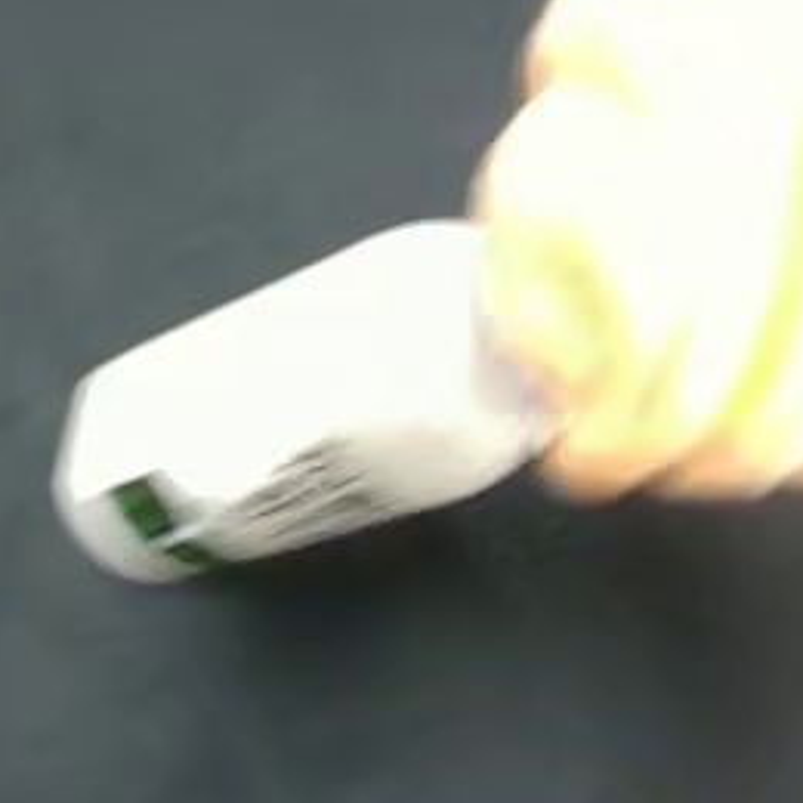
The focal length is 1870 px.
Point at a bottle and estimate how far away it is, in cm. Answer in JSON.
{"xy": [298, 418], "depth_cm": 34.2}
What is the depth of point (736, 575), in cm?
60.9
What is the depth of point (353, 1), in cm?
56.4
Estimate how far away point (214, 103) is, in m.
0.52
